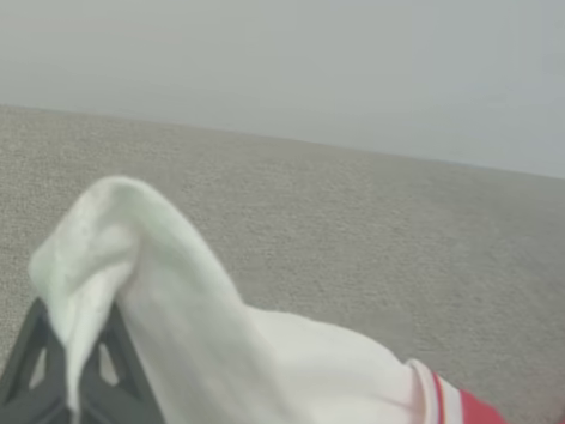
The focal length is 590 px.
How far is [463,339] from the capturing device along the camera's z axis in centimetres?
32.5

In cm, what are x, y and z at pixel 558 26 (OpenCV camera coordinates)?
(28.3, -19.5, 74.4)

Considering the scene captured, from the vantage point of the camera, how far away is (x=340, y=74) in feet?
2.199

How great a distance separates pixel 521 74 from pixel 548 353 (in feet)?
1.617

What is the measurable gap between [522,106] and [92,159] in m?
0.592

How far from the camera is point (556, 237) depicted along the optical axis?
0.480 meters

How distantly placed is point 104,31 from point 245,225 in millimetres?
305

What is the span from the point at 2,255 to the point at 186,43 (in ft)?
1.261

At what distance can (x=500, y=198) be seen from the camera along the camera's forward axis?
514mm

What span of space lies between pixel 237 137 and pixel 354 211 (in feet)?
0.355

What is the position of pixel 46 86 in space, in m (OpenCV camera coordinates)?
(-0.226, -0.126, 0.546)

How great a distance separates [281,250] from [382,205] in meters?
0.116

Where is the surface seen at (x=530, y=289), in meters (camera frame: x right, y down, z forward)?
(0.141, 0.047, 0.395)

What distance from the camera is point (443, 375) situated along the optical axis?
0.963 ft

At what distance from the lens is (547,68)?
773 mm

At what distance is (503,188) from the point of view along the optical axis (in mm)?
537

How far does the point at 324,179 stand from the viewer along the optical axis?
435mm

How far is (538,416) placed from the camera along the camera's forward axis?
297mm
